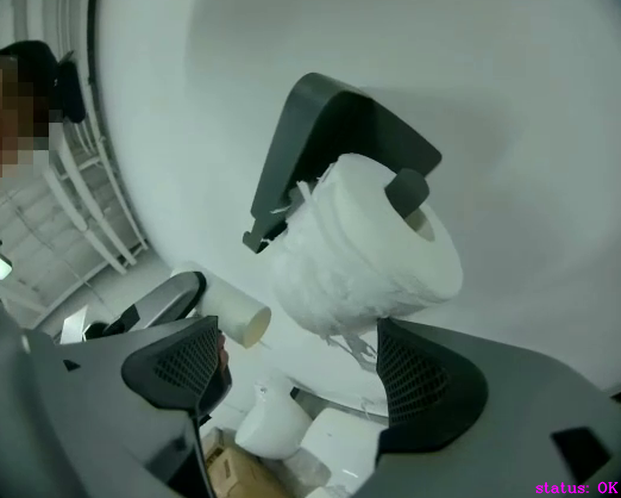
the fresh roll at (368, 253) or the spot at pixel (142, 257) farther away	The spot at pixel (142, 257)
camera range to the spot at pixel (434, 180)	5.5 in
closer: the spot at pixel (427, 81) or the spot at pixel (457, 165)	The spot at pixel (427, 81)
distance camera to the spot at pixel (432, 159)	4.9 in
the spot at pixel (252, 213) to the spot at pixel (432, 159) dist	6.2 in
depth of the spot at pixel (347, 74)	4.5 in
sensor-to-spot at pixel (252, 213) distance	5.4 in
